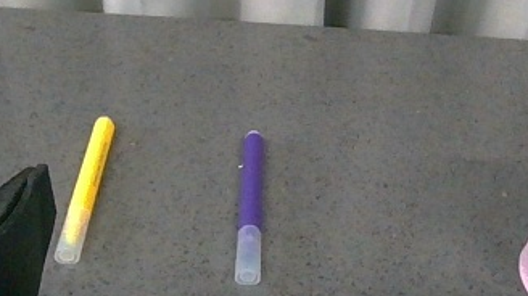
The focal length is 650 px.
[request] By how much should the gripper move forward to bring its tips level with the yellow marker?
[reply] 226 mm
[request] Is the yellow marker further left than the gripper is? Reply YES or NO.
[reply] YES
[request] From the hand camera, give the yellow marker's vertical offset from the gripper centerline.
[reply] down by 233 mm
